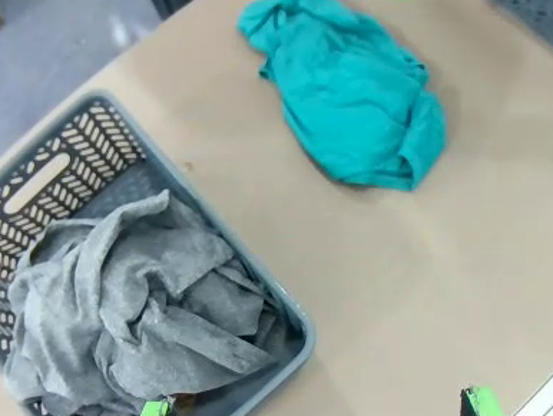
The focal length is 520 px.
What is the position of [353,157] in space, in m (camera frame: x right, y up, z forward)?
(0.074, 0.050, 0.498)

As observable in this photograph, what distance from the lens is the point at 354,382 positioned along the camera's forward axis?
452 mm

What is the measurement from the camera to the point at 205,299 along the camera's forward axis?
1.224 ft

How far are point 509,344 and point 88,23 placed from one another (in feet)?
5.913

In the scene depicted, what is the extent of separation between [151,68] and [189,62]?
0.159 ft

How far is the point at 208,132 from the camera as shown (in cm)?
55.6

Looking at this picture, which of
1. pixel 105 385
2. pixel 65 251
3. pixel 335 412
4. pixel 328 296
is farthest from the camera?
pixel 328 296

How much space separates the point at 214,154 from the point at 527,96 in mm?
350

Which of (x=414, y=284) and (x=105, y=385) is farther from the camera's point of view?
(x=414, y=284)

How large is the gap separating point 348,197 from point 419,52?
0.193 m

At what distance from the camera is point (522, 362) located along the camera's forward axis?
43.5 cm

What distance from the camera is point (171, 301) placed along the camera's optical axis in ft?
1.176

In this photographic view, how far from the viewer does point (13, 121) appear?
167.2cm

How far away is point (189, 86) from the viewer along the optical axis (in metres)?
0.580

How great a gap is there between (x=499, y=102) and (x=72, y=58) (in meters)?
1.600

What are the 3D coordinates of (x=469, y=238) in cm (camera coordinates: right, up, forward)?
(18.6, -2.9, 48.0)

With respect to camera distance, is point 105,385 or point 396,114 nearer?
point 105,385

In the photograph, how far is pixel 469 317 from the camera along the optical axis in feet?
1.497

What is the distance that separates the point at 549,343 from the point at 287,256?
26.9 centimetres

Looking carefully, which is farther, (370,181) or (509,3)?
(509,3)

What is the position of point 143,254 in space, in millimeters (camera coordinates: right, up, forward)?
(-92, -32, 352)

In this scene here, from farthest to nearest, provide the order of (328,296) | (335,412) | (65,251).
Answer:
(328,296) → (335,412) → (65,251)

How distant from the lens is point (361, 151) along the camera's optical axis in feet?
1.626
